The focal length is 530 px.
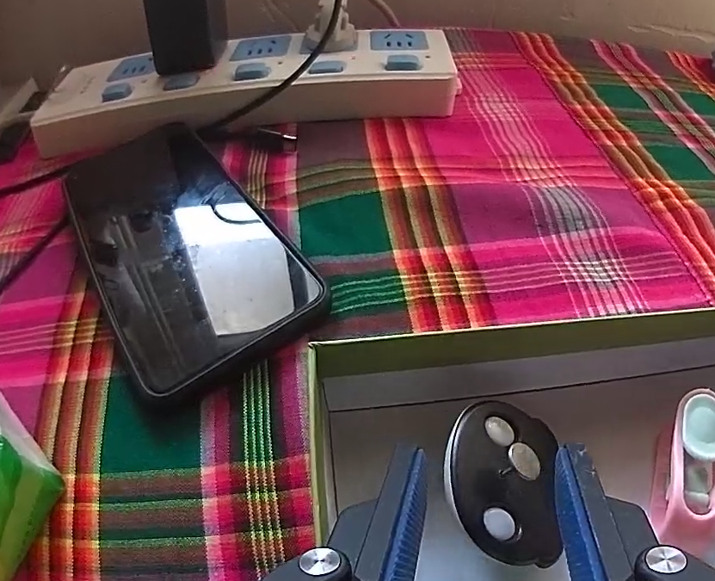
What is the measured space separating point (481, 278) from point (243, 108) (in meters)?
0.16

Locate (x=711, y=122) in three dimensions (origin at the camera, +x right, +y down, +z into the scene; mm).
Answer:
(235, -123, 293)

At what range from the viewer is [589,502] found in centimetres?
8.7

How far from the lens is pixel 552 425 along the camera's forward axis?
0.15 m

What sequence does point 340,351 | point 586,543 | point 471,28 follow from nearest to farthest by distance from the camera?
point 586,543
point 340,351
point 471,28

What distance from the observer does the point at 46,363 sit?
181 mm

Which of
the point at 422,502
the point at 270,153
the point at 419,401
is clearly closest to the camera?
the point at 422,502

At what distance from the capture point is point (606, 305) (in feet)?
0.61

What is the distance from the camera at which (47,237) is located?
0.23 m

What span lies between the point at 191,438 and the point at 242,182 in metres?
0.13

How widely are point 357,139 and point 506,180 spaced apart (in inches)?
3.07

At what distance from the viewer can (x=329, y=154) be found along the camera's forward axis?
0.834 feet

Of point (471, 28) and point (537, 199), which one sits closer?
point (537, 199)

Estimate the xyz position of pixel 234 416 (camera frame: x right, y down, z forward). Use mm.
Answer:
(-41, 39, 164)

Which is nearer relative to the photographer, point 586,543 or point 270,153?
point 586,543

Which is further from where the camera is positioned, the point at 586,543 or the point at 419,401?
the point at 419,401

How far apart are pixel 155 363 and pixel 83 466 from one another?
4.3cm

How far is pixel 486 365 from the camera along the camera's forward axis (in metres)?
0.15

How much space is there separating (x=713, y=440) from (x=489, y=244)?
11.7 centimetres

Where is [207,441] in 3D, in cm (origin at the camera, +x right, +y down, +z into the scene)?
(-4.9, 4.6, 15.8)

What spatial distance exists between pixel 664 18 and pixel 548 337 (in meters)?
0.43

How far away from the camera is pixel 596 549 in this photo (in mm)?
74

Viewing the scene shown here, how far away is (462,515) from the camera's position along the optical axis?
11.6 centimetres
